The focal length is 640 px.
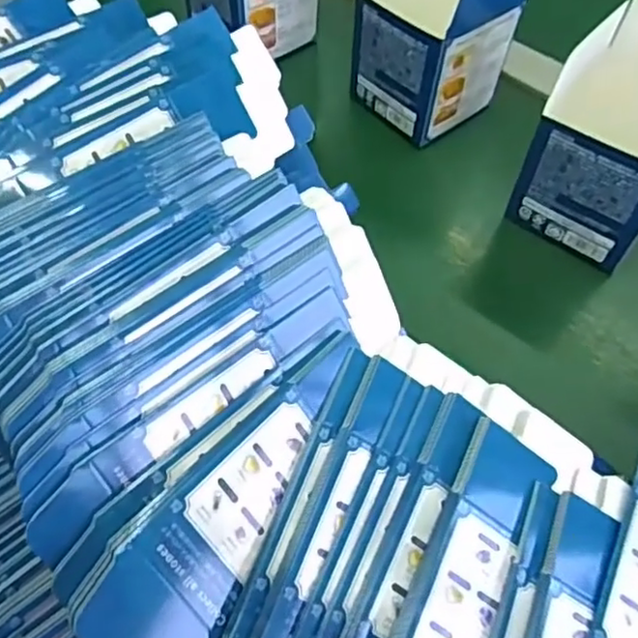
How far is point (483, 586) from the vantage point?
0.861 ft

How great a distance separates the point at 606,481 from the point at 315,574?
0.452 ft

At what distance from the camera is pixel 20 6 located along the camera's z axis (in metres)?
0.42

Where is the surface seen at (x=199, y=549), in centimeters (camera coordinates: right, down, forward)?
(-4.8, 9.1, 24.9)

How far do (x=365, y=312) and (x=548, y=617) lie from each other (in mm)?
146

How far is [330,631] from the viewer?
0.810ft

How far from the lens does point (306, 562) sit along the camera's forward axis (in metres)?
0.26

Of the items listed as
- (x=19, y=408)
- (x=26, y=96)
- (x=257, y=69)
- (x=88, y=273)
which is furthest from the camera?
(x=257, y=69)

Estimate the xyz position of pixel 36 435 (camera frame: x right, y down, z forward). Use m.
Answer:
(-0.112, 0.046, 0.244)

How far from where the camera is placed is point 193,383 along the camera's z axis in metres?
0.27

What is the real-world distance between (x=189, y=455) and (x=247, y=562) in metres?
0.05

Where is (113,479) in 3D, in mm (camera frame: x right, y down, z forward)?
(-83, 64, 250)

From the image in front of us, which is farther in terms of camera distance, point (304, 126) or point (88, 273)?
point (304, 126)

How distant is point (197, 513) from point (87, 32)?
1.069 ft

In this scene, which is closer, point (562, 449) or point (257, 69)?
point (562, 449)

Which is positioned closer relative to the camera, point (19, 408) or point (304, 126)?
point (19, 408)

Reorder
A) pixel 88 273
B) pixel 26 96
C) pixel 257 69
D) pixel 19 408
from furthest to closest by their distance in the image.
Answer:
pixel 257 69
pixel 26 96
pixel 88 273
pixel 19 408

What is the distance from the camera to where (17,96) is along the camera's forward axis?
0.36 m

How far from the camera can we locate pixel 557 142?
0.39 m

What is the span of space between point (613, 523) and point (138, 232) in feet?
0.80

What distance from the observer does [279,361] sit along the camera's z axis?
0.28 m

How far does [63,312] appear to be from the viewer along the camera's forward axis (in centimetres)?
26.5

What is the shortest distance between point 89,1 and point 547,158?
0.33m
